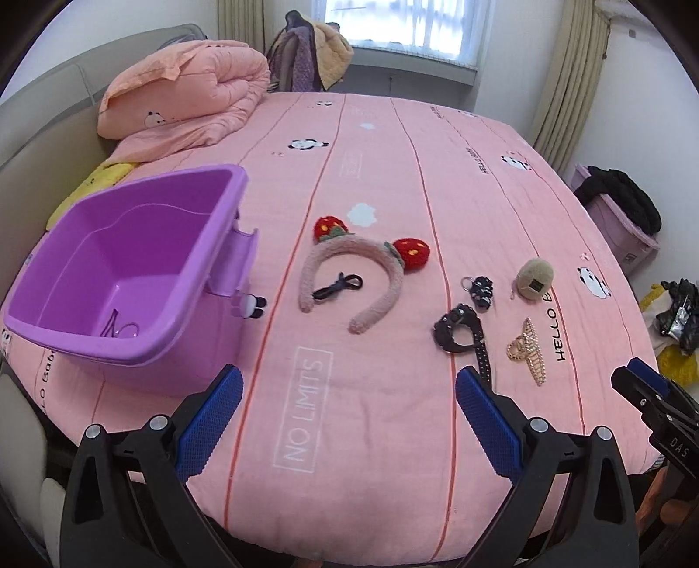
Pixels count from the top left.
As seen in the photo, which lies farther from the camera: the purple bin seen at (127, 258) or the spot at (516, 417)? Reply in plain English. Seen from the camera, of the purple bin seen at (127, 258) and the spot at (516, 417) the further one is the purple bin seen at (127, 258).
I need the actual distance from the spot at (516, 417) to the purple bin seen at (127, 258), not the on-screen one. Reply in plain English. distance from the spot at (516, 417) to the purple bin seen at (127, 258) is roughly 21.2 inches
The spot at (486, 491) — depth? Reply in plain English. In camera coordinates, the spot at (486, 491) has a depth of 8.9 inches.
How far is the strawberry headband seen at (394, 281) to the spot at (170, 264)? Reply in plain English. The Euclidean distance from the strawberry headband seen at (394, 281) to the spot at (170, 264) measures 14.3 inches.
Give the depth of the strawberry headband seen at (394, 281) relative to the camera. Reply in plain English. Looking through the camera, the strawberry headband seen at (394, 281) is about 14.9 inches away.
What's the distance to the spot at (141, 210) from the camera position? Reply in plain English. In this image, the depth of the spot at (141, 210) is roughly 11.6 inches.
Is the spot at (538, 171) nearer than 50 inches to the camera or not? Yep
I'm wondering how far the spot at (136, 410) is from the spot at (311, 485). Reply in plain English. From the spot at (311, 485) to the spot at (136, 410) it is 9.9 inches.
